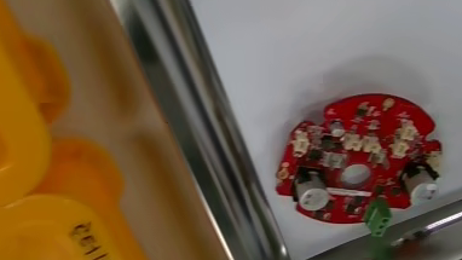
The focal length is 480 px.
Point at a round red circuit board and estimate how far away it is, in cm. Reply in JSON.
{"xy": [359, 156], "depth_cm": 26.1}
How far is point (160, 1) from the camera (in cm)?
22.0
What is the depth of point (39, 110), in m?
0.174
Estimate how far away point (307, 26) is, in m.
0.245
